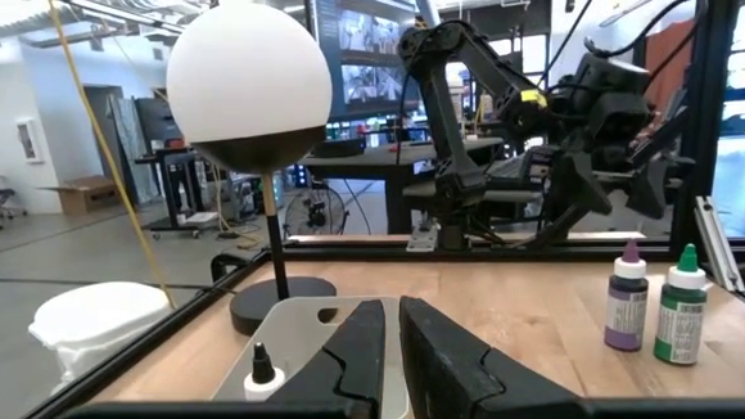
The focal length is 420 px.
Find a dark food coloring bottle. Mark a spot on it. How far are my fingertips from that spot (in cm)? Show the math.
Where the fingertips would meet: at (387, 309), depth: about 11.0 cm
Dark food coloring bottle: at (630, 283), depth: about 41.8 cm
Forward = object depth - fingertip depth = 41.8 - 11.0 = 30.8 cm
Right of the fingertips: about 27.5 cm
Down from the fingertips: about 2.9 cm
Total distance = sqrt(forward^2 + right^2 + down^2) = sqrt(30.8^2 + 27.5^2 + 2.9^2) = 41.4 cm
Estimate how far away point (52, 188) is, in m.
5.477
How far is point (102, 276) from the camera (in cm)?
338.9
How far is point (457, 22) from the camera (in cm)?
64.3
